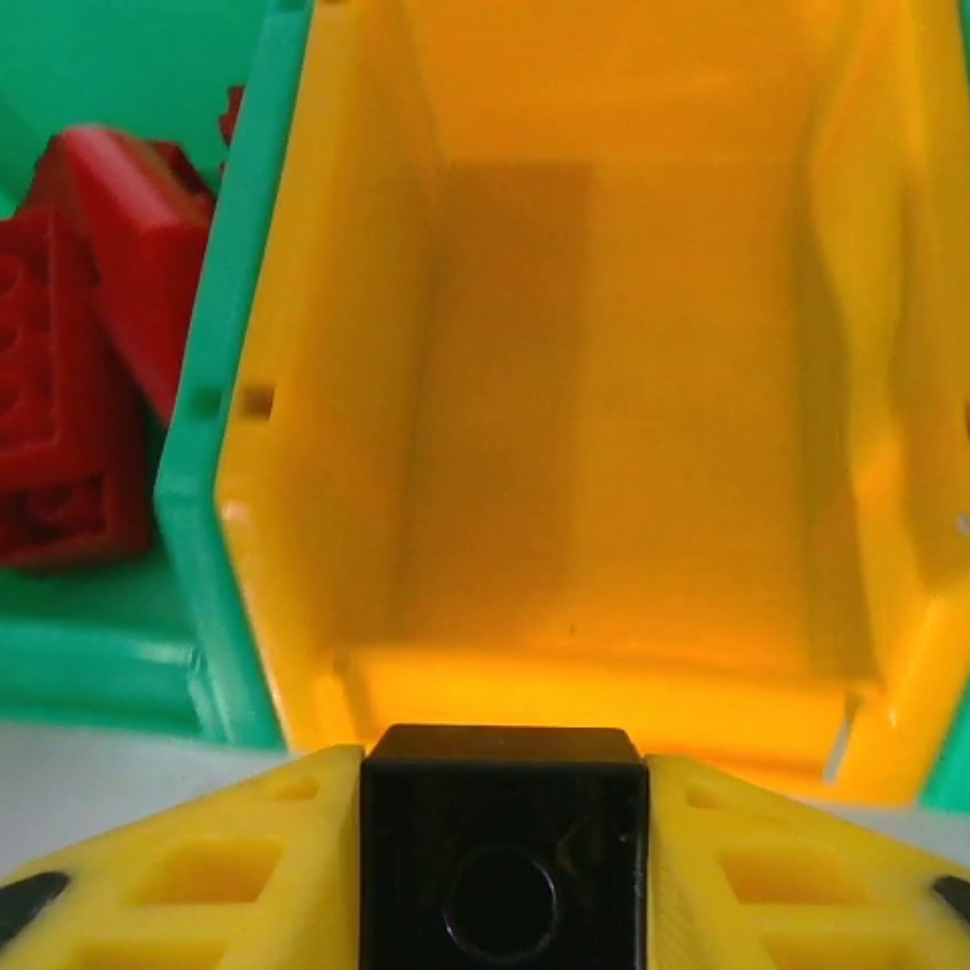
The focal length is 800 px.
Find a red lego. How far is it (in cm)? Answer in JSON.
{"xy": [25, 382], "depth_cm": 17.7}
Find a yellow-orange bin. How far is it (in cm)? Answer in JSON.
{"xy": [623, 425], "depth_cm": 20.2}
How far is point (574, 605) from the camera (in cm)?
19.0
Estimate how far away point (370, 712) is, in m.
0.151
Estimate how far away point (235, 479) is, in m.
0.125
